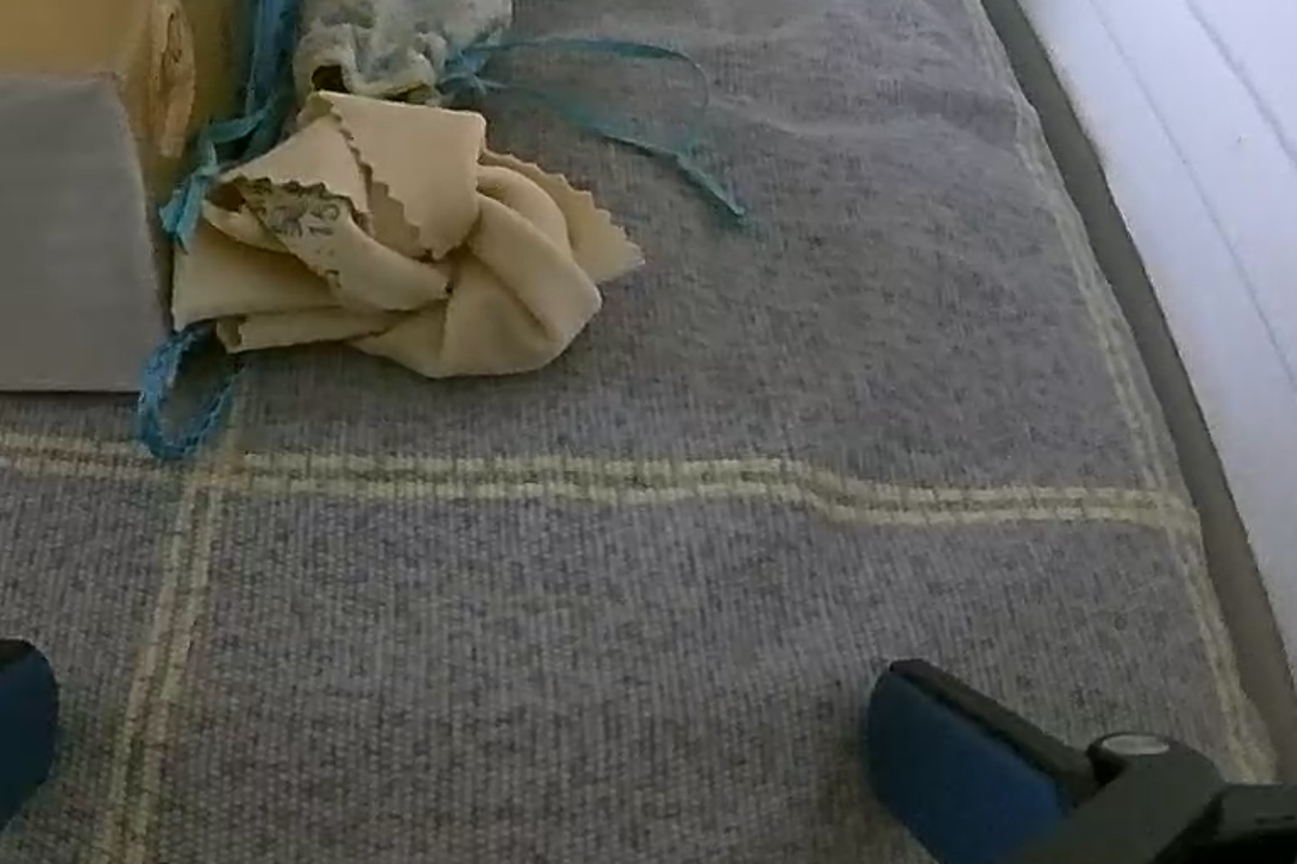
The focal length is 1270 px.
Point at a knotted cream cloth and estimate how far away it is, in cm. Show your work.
Location: (383, 229)
Opposite edges: (202, 212), (636, 266)
Span in the image = √((636 - 202)² + (266 - 212)²) = 437 px
Actual span ≈ 6.5 cm
Depth = focal length · actual span / span in the image = 1270 · 6.5 / 437 = 18.9 cm
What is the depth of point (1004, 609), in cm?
16.4
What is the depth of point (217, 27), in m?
0.199
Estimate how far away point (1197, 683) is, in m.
0.155
